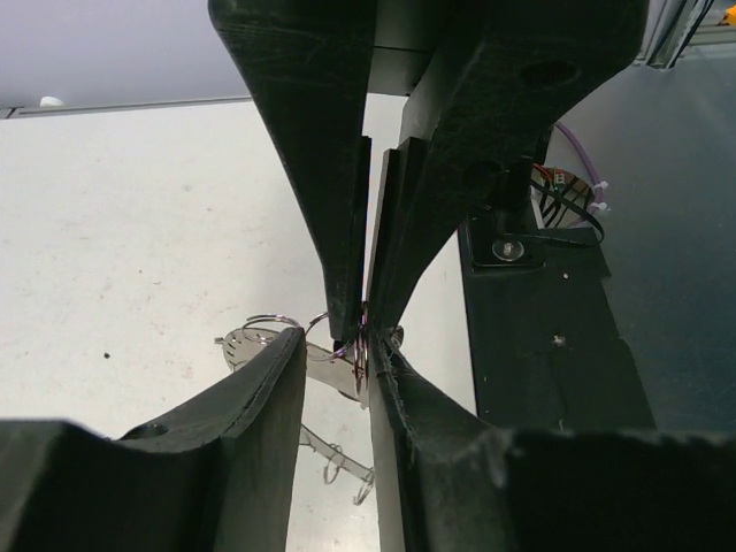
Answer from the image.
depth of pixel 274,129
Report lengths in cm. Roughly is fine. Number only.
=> 9
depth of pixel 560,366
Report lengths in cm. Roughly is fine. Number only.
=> 42
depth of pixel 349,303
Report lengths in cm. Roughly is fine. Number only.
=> 14
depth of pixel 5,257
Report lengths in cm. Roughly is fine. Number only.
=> 56
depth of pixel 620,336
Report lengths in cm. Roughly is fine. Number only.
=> 44
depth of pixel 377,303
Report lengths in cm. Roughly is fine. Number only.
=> 14
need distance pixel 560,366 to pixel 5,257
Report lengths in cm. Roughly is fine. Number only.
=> 61
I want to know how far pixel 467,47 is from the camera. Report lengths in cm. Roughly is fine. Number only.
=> 8
